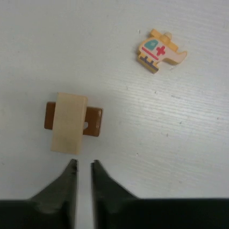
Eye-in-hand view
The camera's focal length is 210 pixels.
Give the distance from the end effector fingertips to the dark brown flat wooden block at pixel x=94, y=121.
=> 3.1 inches
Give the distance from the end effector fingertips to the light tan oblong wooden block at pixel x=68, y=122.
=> 2.6 inches
